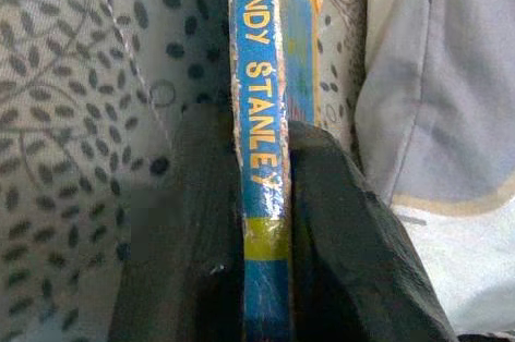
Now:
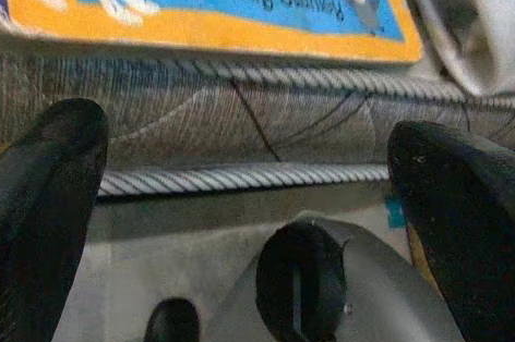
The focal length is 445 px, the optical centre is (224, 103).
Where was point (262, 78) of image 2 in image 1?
out of view
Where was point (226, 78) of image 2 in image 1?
out of view
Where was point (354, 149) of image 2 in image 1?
out of view
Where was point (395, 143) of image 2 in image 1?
on the gripper
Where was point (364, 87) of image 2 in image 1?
out of view
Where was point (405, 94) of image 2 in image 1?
out of view
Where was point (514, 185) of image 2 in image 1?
on the gripper
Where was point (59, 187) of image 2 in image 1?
on the gripper
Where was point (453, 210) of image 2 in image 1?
on the gripper
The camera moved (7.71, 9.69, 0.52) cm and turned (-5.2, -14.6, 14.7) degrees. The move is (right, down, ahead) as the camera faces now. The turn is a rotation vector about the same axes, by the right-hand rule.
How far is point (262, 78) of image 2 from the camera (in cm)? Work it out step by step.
Match in image 1: out of view, so can't triangulate
Depth ≈ 14.5 cm
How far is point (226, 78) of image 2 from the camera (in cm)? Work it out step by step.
Match in image 1: out of view, so can't triangulate
Depth ≈ 14.1 cm
